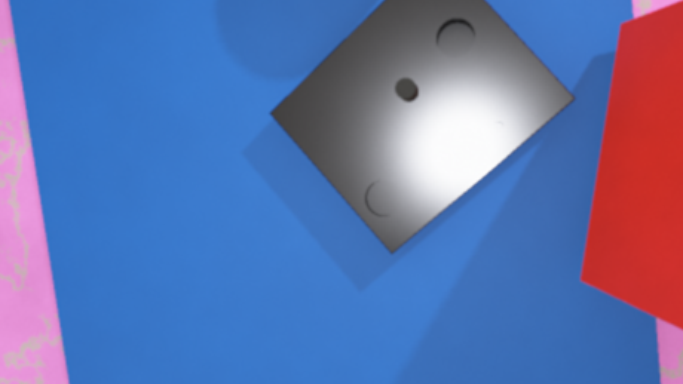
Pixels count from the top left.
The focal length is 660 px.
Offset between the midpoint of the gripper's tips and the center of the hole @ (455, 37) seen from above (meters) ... 0.129m
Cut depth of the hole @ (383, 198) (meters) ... 0.004m
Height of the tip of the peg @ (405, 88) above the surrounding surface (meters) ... 0.015m
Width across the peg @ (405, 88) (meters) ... 0.008m
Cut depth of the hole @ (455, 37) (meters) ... 0.010m
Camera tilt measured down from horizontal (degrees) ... 78 degrees
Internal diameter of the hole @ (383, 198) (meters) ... 0.016m
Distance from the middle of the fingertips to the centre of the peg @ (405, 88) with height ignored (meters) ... 0.104m
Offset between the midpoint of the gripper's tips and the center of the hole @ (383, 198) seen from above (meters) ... 0.058m
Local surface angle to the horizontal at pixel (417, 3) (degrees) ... 0 degrees
